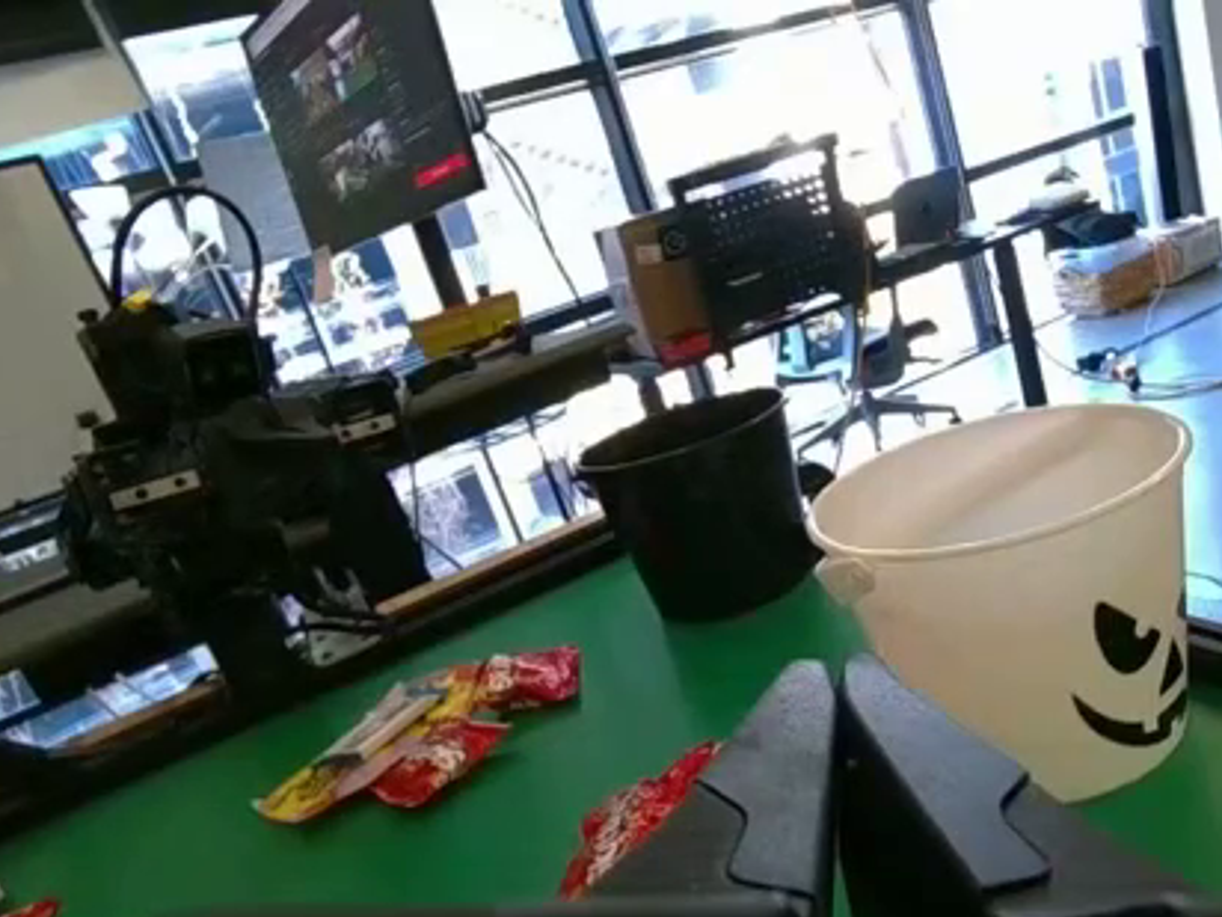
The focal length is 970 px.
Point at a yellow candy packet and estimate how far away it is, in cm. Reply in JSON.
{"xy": [425, 701], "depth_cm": 60.4}
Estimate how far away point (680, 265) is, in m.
2.59
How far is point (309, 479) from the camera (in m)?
0.52
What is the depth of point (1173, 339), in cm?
422.7
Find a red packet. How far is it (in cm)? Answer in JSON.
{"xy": [603, 832], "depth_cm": 41.3}
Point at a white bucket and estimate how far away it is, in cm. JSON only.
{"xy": [1078, 672], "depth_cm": 33.7}
